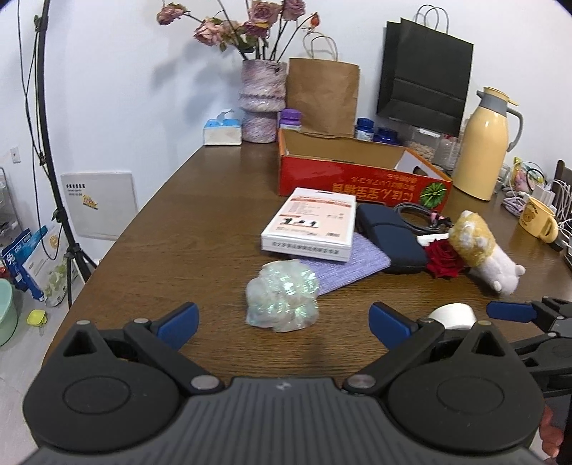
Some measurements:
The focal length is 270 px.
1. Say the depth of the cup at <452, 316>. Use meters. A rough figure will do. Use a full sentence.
Relative to the camera, the cup at <452, 316> sits at a depth of 0.19 m.
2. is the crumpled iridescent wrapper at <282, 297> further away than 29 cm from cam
nope
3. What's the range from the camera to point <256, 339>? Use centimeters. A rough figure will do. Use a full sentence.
Point <256, 339> sits 21 cm from the camera.
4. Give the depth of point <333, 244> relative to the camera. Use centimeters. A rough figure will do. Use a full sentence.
The depth of point <333, 244> is 27 cm.
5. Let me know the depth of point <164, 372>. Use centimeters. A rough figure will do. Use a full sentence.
The z-distance from the camera to point <164, 372> is 6 cm.
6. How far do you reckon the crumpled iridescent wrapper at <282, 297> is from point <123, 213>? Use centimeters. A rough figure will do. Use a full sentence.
Between the crumpled iridescent wrapper at <282, 297> and point <123, 213>, the distance is 103 cm.
